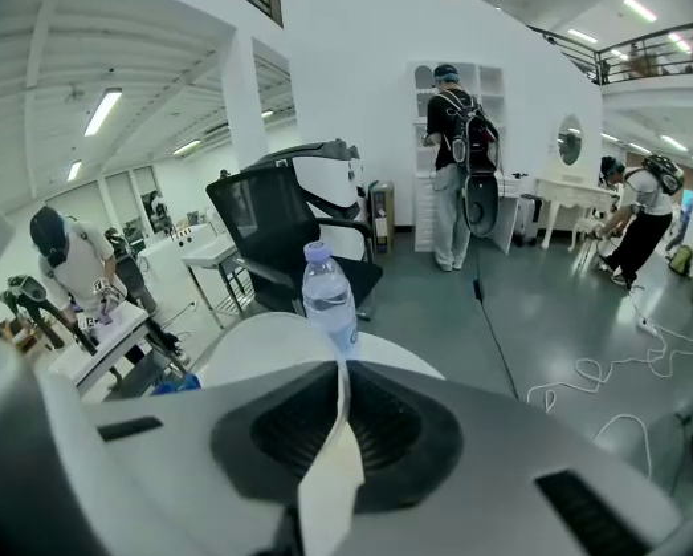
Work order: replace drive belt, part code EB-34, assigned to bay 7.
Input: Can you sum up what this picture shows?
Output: A wide-angle view over a grey device shows a bright white room where several people work at tables and furniture, with a bottle and a chair near the middle.
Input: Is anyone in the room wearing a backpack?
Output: Yes, the person standing at the white shelves is wearing one.
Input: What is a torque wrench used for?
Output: It tightens bolts or nuts to a set amount of turning force.
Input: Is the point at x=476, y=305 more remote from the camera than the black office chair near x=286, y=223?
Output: yes
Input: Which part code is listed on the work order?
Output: EB-34
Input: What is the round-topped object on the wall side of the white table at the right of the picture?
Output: An oval mirror
